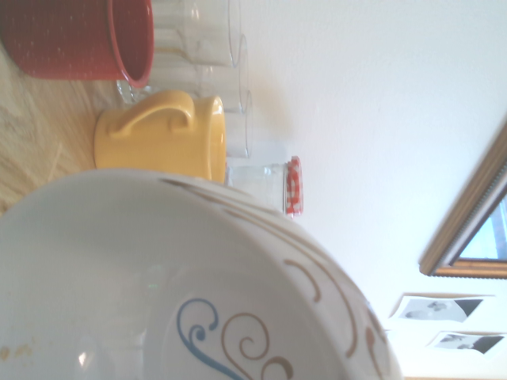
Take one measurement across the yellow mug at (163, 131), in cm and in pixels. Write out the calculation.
True size: about 13.7 cm
Endpoints: (97, 124), (225, 139)
Size in the image = sqrt((225 - 97)^2 + (139 - 124)^2) = 129 px
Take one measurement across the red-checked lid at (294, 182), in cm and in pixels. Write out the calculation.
True size: about 8.0 cm
Endpoints: (294, 156), (294, 214)
Size in the image = 214 - 156 = 58 px
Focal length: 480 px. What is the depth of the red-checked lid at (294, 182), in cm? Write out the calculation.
Distance from the camera = focal length * true size / size in the image = 480 * 8.0 / 58 = 66.2 cm
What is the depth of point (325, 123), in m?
0.662
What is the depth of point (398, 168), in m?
0.721
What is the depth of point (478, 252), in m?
0.871
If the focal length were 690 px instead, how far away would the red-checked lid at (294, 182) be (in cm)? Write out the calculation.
Distance from the camera = focal length * true size / size in the image = 690 * 8.0 / 58 = 95.2 cm
